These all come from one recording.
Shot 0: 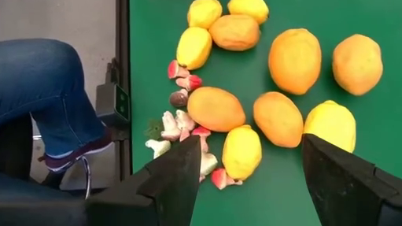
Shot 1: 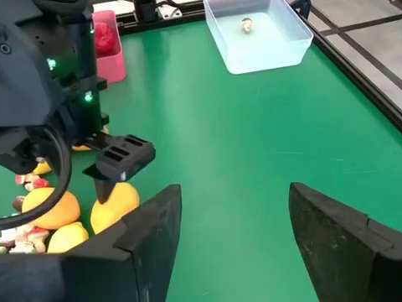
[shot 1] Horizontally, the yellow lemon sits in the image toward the left.
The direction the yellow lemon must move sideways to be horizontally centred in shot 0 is left.
